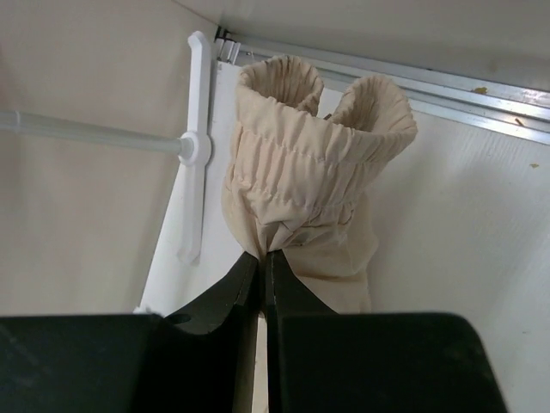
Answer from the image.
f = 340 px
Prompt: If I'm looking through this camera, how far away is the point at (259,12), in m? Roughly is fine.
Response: 0.41

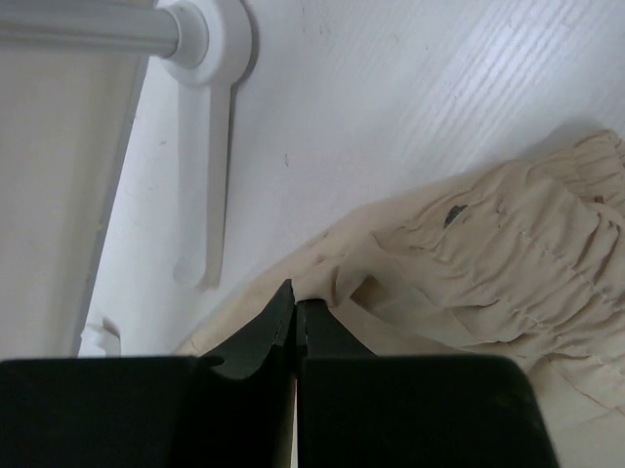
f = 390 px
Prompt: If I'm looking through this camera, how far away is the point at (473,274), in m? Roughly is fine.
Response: 0.18

